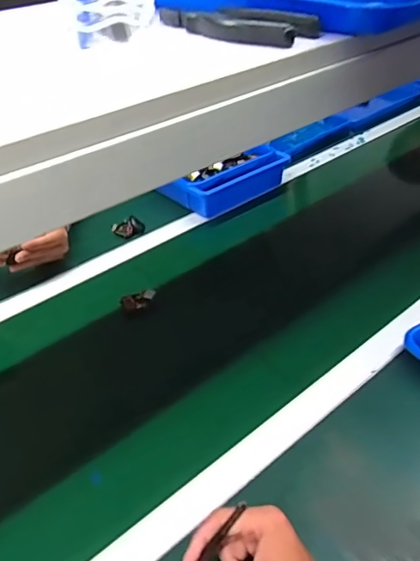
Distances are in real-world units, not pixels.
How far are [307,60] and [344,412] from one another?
40.0cm

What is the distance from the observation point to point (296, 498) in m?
0.517

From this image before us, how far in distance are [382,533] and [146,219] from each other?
26.91 inches

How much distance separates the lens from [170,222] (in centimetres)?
99.2

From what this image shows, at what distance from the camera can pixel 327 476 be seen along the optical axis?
53.7 cm

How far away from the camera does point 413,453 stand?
0.575 m

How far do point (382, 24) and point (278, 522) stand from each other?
409 mm

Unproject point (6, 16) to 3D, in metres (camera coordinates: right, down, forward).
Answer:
(-0.217, -0.279, 0.507)

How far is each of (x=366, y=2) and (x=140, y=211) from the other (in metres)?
0.677

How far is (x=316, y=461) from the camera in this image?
545 mm

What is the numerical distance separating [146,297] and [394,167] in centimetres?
169.5

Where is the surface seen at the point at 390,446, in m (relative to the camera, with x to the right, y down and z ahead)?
(0.201, 0.188, 0.581)

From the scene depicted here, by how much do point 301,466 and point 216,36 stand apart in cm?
42.7

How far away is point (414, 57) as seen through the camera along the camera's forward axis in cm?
60.3

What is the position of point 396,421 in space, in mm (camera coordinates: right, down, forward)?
(216, 166, 604)

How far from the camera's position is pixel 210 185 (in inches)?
38.70

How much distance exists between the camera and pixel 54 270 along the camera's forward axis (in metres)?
0.859

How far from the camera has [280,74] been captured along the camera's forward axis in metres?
0.369
